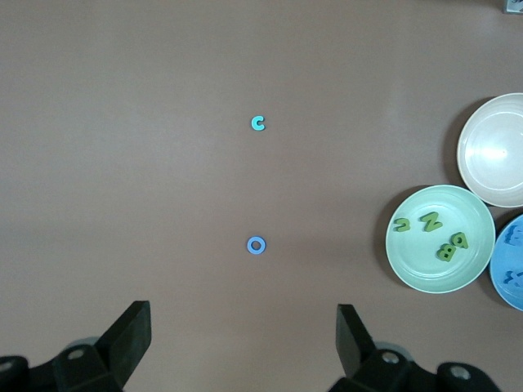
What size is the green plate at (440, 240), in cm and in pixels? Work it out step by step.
Physical span ≈ 19.3 cm
Edge pixels: (386, 239), (494, 239)
Span in the image = 494 − 386 = 108 px
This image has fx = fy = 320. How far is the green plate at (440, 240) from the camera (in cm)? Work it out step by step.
Distance from the camera = focal length × physical span / span in the image = 320 × 19.3 / 108 = 57.2 cm
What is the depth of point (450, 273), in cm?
58.3
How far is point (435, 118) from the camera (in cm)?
56.3
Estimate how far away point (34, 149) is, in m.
0.559
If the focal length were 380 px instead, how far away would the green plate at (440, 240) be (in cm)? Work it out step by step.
Distance from the camera = focal length × physical span / span in the image = 380 × 19.3 / 108 = 67.9 cm
